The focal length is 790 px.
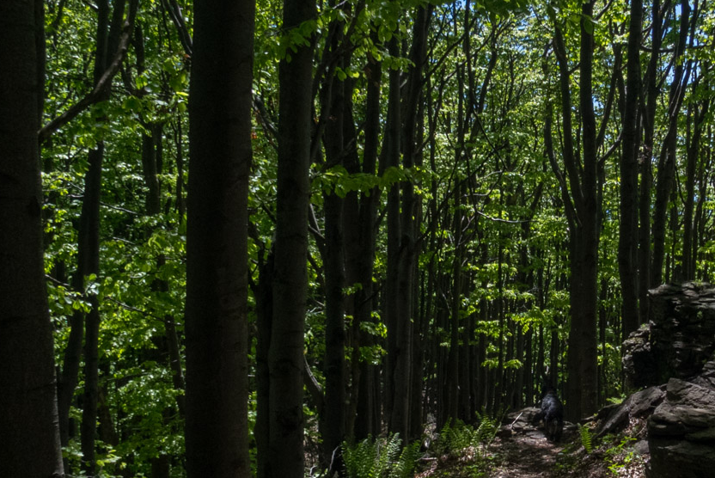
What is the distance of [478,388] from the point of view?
124 ft

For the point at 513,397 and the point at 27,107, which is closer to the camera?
the point at 27,107

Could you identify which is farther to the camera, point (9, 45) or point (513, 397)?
point (513, 397)

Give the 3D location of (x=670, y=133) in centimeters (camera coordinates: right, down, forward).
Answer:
(651, -222, 1556)

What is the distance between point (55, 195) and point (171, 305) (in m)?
4.29

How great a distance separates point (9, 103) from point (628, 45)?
12537mm

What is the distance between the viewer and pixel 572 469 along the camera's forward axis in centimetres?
1098

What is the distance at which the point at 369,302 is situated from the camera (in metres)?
12.1

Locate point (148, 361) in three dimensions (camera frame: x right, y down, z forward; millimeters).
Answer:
(-3875, 2406, 16467)

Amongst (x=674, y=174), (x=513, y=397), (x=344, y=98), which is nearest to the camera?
(x=344, y=98)

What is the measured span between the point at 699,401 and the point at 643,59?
11262mm

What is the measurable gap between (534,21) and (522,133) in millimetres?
4385

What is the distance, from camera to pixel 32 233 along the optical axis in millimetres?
3169

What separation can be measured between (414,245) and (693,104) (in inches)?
333

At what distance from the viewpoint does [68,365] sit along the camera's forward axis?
11.0 metres

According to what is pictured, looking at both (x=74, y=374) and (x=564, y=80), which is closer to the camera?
(x=74, y=374)

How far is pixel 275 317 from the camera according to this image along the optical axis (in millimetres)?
7044

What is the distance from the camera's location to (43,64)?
5057mm

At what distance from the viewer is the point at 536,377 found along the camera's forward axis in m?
42.9

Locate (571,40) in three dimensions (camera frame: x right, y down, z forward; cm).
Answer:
(454, -420, 1628)

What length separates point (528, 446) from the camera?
14525mm

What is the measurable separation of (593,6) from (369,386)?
8644 mm

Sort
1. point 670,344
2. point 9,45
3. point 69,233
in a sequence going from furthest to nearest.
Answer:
point 69,233 → point 670,344 → point 9,45
